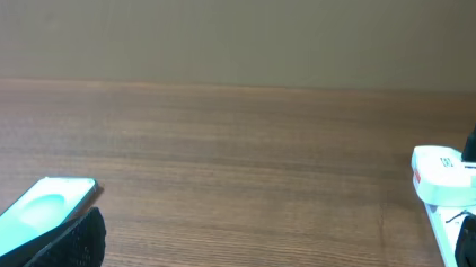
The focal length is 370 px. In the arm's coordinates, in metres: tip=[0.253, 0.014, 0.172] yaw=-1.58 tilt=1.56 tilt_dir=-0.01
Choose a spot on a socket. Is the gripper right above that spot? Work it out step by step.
Socket: at (455, 177)
Where the gripper would land: below the picture
Offset right in the picture ≈ 0.153 m
Offset up in the picture ≈ 0.192 m
Picture right, in the arm's axes = (cos(yaw), sin(yaw)) = (cos(-1.58), sin(-1.58)) = (-0.009, -1.000)
Picture up, in the arm's axes = (-sin(yaw), cos(yaw)) = (1.000, -0.009)
Move = offset right × picture right + offset up × picture up = 0.153 × (-0.009, -1.000) + 0.192 × (1.000, -0.009) = (0.191, -0.155) m
New position = tip + move = (0.253, 0.014) + (0.191, -0.155) = (0.444, -0.141) m
Length of the move = √(0.191² + (-0.155)²) = 0.246 m
Lined up (within 0.02 m)? 0.246 ≥ 0.02, so no
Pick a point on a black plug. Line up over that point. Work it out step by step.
Black plug: at (475, 144)
Where the gripper would land: below the picture
Offset right in the picture ≈ 0.175 m
Offset up in the picture ≈ 0.213 m
Picture right, in the arm's axes = (cos(yaw), sin(yaw)) = (cos(-1.58), sin(-1.58)) = (-0.009, -1.000)
Picture up, in the arm's axes = (-sin(yaw), cos(yaw)) = (1.000, -0.009)
Move = offset right × picture right + offset up × picture up = 0.175 × (-0.009, -1.000) + 0.213 × (1.000, -0.009) = (0.211, -0.177) m
New position = tip + move = (0.253, 0.014) + (0.211, -0.177) = (0.464, -0.163) m
Length of the move = √(0.211² + (-0.177)²) = 0.275 m
Lined up to begin with (within 0.02 m)? 0.275 ≥ 0.02, so no
